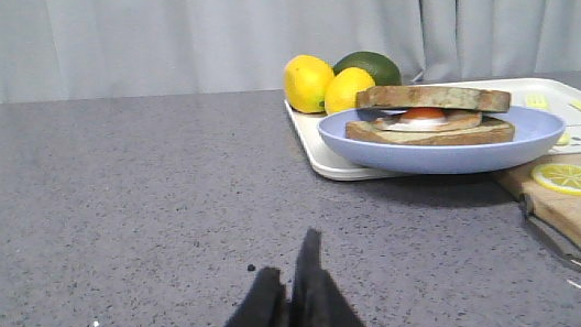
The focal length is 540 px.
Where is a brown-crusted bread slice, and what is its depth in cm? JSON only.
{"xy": [494, 131], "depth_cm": 49.5}
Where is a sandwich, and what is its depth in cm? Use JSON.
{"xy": [434, 115], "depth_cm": 50.1}
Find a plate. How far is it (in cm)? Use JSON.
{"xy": [470, 160], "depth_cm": 42.2}
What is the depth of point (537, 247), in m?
0.39
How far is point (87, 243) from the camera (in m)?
0.41
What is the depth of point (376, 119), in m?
0.54
